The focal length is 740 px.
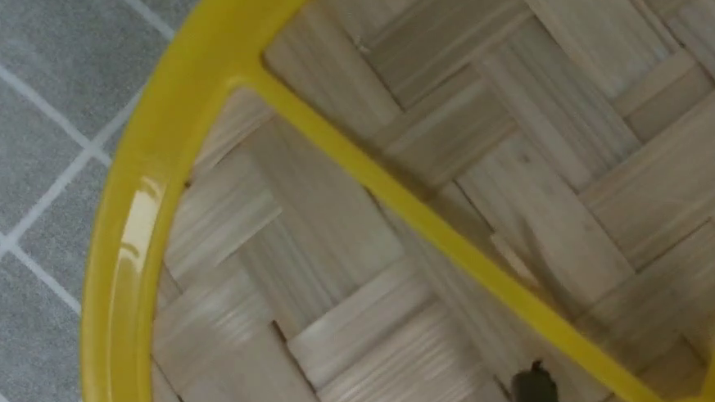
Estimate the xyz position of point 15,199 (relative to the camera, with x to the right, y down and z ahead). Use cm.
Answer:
(-10.5, 0.0, 23.8)

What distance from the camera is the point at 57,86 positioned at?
0.234 meters

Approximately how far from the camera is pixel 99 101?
23.3 centimetres

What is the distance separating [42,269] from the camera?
240 millimetres

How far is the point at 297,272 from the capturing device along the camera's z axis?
154 millimetres

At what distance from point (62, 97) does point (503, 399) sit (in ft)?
0.533

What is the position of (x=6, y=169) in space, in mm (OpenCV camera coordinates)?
(-107, -9, 237)

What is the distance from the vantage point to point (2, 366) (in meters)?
0.244

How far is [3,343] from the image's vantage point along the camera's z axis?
0.243 metres

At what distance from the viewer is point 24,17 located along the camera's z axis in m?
0.236

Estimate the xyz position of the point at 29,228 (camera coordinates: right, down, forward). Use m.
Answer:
(-0.101, 0.009, 0.238)

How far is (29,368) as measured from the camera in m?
0.244

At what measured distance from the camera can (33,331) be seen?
24.2cm
